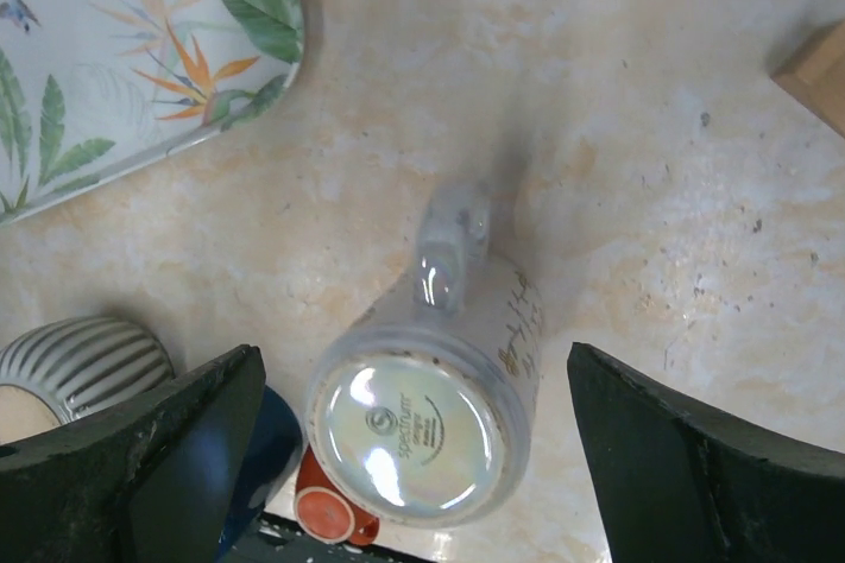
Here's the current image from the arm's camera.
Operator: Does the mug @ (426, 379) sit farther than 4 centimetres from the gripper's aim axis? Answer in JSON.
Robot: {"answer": false}
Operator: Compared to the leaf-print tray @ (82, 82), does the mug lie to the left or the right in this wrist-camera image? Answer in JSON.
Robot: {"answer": "right"}
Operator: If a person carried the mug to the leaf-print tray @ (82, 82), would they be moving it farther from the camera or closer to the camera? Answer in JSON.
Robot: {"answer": "farther"}
